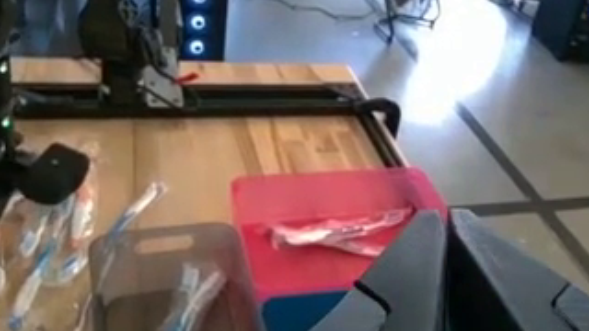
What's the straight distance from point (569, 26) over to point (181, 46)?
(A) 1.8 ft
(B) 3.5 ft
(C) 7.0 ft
(C)

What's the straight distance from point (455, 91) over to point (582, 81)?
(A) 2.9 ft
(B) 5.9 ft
(A)

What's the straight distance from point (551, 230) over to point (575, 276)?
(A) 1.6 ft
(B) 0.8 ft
(B)

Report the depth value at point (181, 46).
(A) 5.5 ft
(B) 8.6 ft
(B)

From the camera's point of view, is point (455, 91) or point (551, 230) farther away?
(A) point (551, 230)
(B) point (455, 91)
(B)

